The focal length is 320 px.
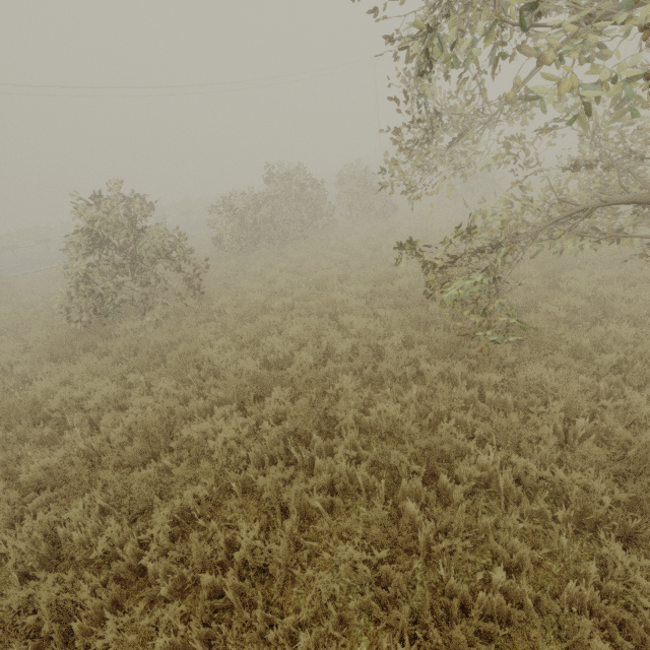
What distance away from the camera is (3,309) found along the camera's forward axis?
11.2m

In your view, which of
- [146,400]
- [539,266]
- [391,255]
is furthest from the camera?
[391,255]

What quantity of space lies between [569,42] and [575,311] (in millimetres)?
5560

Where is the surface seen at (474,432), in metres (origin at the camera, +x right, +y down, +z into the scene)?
(2.18, 1.56, 4.72)

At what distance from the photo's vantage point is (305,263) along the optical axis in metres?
12.2

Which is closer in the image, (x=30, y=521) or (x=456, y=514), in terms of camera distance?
(x=456, y=514)

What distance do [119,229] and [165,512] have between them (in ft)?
26.3

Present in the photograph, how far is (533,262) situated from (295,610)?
32.6ft

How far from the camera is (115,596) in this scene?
10.7ft

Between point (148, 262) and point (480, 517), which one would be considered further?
point (148, 262)

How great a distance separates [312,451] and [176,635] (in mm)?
2229

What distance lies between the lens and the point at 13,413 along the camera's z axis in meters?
6.39

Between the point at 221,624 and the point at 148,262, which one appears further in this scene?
the point at 148,262

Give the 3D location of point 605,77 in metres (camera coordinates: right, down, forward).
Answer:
(2.09, -1.84, 2.42)

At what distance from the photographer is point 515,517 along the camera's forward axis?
3.62 m

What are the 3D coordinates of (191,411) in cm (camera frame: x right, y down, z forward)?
(-229, 149, 558)

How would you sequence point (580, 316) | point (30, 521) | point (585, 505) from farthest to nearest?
1. point (580, 316)
2. point (30, 521)
3. point (585, 505)

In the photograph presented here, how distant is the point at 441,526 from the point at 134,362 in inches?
258

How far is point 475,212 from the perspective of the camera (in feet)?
17.2

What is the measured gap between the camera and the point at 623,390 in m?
4.95

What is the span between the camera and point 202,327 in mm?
8305

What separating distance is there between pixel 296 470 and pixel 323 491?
72 cm

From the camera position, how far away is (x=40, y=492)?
15.6 ft
